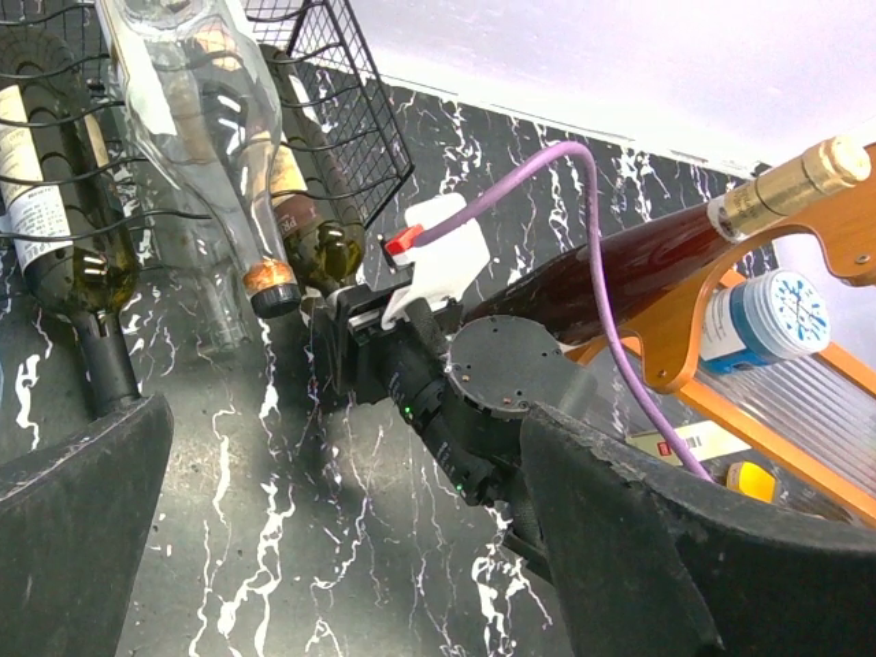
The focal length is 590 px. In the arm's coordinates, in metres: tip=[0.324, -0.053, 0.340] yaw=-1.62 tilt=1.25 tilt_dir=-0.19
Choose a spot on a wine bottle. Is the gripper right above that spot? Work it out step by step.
Wine bottle: at (323, 233)
Going straight down, the gripper lands at: (173, 498)
Error right in the image ≈ 0.084 m
Error up in the image ≈ 0.199 m
Image right, in the arm's axes = (cos(yaw), sin(yaw)) = (cos(-1.62), sin(-1.62)) = (-0.049, -0.999)
Image up, in the arm's axes = (-sin(yaw), cos(yaw)) = (0.999, -0.049)
Move = error right · image right + error up · image up = 0.084 · (-0.049, -0.999) + 0.199 · (0.999, -0.049) = (0.195, -0.094) m
New position = tip + move = (0.324, -0.053) + (0.195, -0.094) = (0.519, -0.147) m
Length of the move = √(0.195² + (-0.094)²) = 0.216 m
Lined up (within 0.02 m)? 0.216 ≥ 0.02, so no
